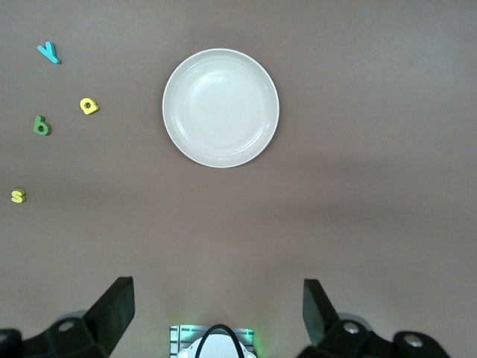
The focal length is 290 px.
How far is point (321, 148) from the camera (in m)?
0.54
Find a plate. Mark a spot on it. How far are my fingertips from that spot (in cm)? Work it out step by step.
Where the fingertips would meet: pixel (221, 285), depth ≈ 16.4 cm
Plate: pixel (220, 107), depth ≈ 50.8 cm
Forward = object depth - fingertip depth = 50.8 - 16.4 = 34.4 cm
Right of the fingertips ≈ -2.3 cm
Down from the fingertips ≈ -18.7 cm
Total distance = √(forward² + right² + down²) = √(34.4² + (-2.3)² + (-18.7)²) = 39.2 cm
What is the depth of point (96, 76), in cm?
49.3
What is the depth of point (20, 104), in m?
0.51
